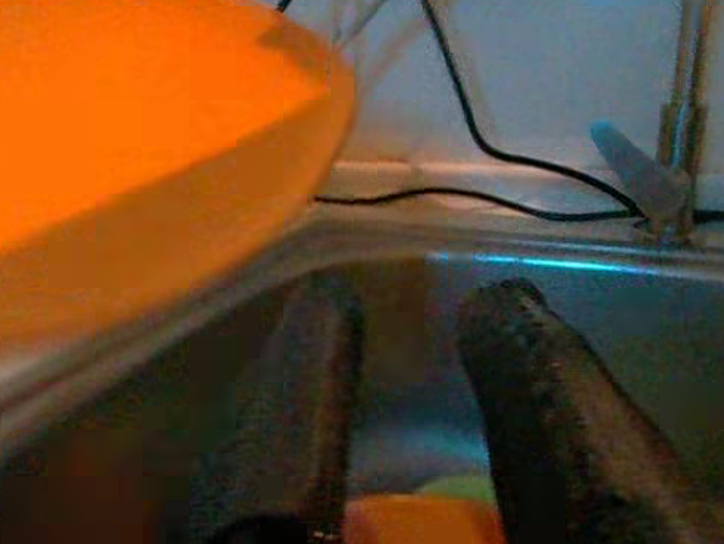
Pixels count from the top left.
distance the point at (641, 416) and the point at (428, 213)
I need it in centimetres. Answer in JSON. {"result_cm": 41.5}
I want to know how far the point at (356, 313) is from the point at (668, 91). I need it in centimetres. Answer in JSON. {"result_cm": 38.9}
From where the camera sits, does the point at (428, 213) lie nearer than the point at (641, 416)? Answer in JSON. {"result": false}
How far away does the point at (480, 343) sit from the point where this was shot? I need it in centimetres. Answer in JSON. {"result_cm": 8.8}
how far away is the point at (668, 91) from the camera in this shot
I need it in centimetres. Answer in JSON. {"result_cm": 39.1}
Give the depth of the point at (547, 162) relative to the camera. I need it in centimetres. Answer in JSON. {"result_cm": 44.7}
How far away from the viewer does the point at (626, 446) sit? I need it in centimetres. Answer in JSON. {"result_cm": 6.1}
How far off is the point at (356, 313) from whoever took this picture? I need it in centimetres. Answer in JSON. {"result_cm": 9.1}
